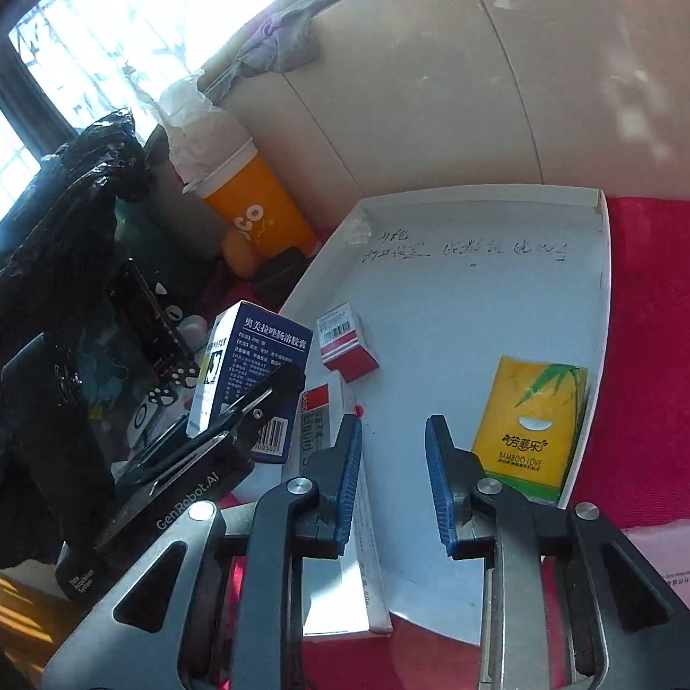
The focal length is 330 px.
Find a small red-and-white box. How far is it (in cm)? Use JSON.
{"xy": [345, 343], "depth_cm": 23.5}
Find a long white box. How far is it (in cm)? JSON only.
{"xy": [341, 591], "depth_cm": 14.6}
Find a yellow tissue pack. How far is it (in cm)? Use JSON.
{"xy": [534, 425], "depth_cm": 15.0}
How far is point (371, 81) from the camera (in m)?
0.222
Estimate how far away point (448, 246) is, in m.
0.292
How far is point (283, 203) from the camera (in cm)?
32.4
